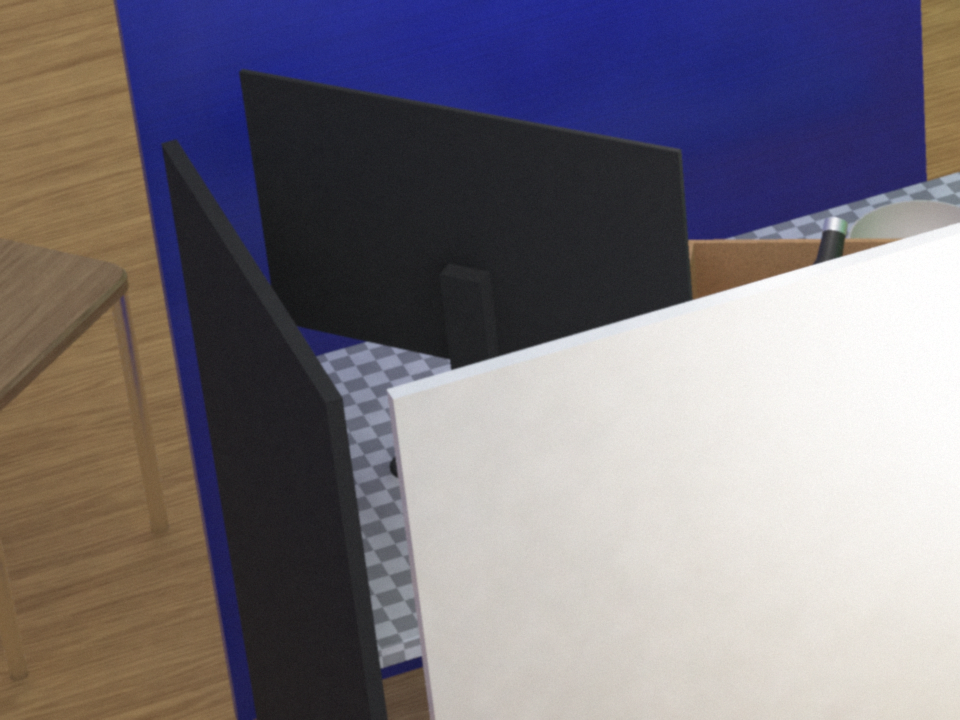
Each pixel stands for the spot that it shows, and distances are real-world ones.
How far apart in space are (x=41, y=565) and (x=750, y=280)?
1.384 m

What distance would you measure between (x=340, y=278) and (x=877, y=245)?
689mm

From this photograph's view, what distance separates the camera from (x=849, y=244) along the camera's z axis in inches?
185.49

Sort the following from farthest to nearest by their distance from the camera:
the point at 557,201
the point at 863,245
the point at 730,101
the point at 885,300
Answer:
1. the point at 730,101
2. the point at 863,245
3. the point at 557,201
4. the point at 885,300

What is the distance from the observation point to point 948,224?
4886 millimetres

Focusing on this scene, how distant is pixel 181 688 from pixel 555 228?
4.198 ft

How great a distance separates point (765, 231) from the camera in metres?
4.974

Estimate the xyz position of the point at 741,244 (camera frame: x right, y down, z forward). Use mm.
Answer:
(332, -146, 4733)

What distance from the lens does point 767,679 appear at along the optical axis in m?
4.147

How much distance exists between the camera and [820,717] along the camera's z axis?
165.55 inches

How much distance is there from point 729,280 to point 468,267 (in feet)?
1.512

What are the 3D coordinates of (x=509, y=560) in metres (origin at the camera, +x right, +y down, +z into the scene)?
(0.031, 0.211, 3.931)

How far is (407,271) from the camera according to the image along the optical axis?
14.758 ft

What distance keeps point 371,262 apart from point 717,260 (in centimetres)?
49.2

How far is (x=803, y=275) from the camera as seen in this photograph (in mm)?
3890

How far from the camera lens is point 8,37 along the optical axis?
7027 mm

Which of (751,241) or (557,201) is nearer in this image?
(557,201)

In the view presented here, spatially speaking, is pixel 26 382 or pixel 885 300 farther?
pixel 26 382

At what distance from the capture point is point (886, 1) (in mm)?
5035

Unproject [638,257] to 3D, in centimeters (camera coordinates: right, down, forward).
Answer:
(18.3, -11.8, 431.2)

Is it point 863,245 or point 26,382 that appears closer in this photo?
point 863,245

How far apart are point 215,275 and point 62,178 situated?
6.968 feet

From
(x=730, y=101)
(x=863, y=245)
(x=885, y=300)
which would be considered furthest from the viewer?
(x=730, y=101)
